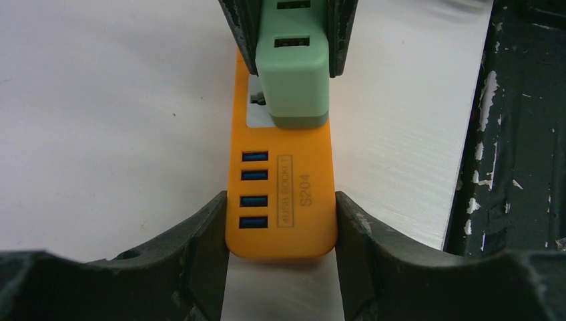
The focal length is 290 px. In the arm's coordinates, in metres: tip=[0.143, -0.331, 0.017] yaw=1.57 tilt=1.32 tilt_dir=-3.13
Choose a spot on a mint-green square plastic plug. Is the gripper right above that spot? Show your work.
Mint-green square plastic plug: at (292, 73)
Going straight down, the gripper lands at: (283, 197)
Error right in the image: about 0.008 m
Error up in the image: about 0.025 m
Image right, in the arm's axes = (cos(yaw), sin(yaw)) = (cos(1.57), sin(1.57)) = (0.001, 1.000)
Image up, in the arm's axes = (-sin(yaw), cos(yaw)) = (-1.000, 0.001)
Move = error right * image right + error up * image up = 0.008 * (0.001, 1.000) + 0.025 * (-1.000, 0.001) = (-0.025, 0.008) m
New position = tip + move = (0.143, -0.331) + (-0.025, 0.008) = (0.118, -0.323) m
Length of the move = sqrt((-0.025)^2 + 0.008^2) = 0.026 m
Lined up (within 0.02 m)? 0.026 >= 0.02, so no
